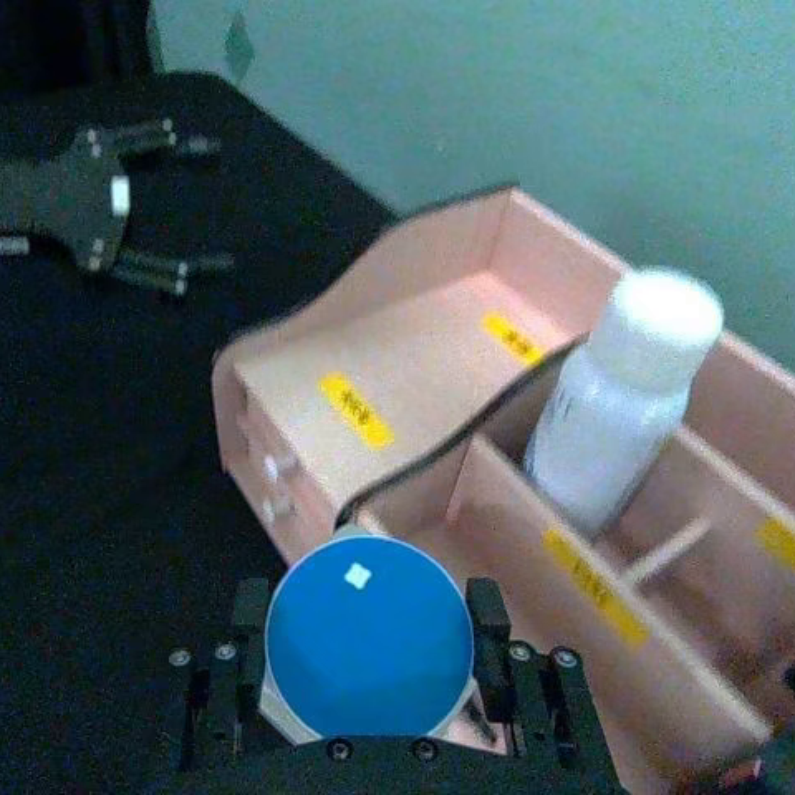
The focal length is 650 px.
the bottle at (615, 406) max extent	0.10 m
the bottle at (615, 406) - width	0.04 m
the bottle at (615, 406) depth (from camera)	0.22 m
